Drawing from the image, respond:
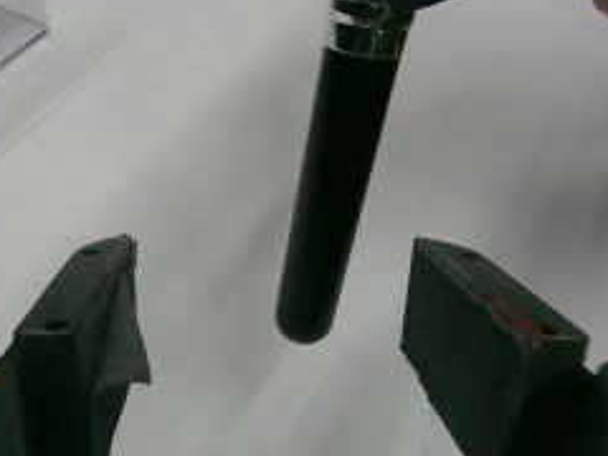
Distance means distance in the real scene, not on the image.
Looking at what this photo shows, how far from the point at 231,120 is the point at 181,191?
1.94 inches

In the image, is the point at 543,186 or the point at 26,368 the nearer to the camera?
the point at 26,368

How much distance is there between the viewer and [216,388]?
17.9cm

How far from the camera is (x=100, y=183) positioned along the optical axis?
8.90 inches

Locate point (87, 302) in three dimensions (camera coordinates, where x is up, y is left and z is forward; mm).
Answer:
(-11, 31, 75)

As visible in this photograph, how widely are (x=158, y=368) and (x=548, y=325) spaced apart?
13.6cm

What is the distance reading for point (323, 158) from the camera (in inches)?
4.90

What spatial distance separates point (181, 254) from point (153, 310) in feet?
0.087

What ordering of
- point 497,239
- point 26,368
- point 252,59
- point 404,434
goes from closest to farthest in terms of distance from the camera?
1. point 26,368
2. point 404,434
3. point 497,239
4. point 252,59

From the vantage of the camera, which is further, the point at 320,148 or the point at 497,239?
the point at 497,239

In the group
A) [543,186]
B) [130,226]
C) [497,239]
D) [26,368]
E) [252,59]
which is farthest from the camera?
[252,59]

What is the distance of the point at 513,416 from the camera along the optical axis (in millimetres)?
76

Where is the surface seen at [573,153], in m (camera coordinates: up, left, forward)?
(0.033, -0.120, 0.272)

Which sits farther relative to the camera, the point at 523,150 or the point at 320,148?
the point at 523,150

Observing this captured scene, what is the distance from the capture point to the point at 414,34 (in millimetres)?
316

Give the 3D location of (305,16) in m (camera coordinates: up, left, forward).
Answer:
(0.118, 0.001, 0.317)

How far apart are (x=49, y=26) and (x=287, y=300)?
0.755 ft

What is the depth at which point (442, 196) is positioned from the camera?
246 mm

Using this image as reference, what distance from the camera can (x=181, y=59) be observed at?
0.283 m

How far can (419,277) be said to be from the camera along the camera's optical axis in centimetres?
10.2

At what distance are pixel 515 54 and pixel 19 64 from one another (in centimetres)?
26.0

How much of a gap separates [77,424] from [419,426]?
13.6cm

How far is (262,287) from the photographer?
8.10 inches
